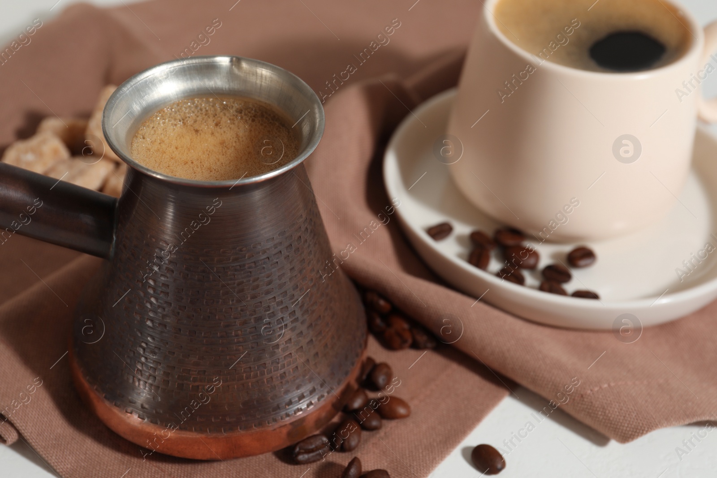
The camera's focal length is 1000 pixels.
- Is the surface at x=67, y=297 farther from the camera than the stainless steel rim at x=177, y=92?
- yes
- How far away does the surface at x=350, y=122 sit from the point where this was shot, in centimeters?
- 45.2 centimeters
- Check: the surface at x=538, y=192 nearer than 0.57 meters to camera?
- yes
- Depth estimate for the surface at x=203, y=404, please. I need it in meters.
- 0.324 meters
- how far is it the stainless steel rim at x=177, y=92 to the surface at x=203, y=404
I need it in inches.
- 4.0 inches
